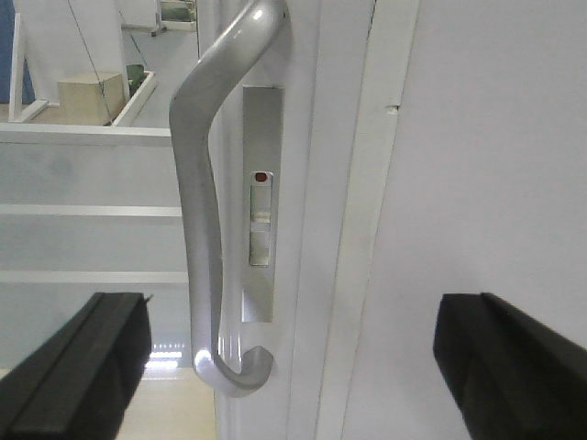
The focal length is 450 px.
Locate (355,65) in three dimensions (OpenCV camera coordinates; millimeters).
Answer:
(44, -94, 300)

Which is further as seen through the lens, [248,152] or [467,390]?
[248,152]

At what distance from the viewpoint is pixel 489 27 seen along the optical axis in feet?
0.970

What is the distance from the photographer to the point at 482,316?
0.105 m

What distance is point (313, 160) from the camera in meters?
0.336

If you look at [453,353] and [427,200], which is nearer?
[453,353]

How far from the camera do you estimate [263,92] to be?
0.305 m

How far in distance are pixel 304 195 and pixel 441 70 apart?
0.433ft

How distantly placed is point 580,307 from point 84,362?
0.459m

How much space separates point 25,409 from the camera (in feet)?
0.245

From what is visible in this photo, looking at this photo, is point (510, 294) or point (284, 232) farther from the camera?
point (510, 294)

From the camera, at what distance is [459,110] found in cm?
32.5

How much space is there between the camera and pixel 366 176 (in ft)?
1.134

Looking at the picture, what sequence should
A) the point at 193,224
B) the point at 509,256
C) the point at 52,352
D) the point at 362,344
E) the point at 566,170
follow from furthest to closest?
the point at 362,344 > the point at 509,256 > the point at 566,170 > the point at 193,224 > the point at 52,352

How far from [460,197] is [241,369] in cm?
24.3

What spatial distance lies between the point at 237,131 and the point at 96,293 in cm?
22.0

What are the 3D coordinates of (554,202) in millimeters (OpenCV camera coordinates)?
(214, -5, 367)

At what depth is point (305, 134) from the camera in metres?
0.324

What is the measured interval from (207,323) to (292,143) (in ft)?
0.492

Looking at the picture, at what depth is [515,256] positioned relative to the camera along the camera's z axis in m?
0.394

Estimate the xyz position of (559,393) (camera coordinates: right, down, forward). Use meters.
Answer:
(0.048, 0.033, 0.080)

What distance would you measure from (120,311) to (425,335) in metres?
0.386

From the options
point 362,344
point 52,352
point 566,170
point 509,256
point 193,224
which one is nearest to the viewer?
point 52,352
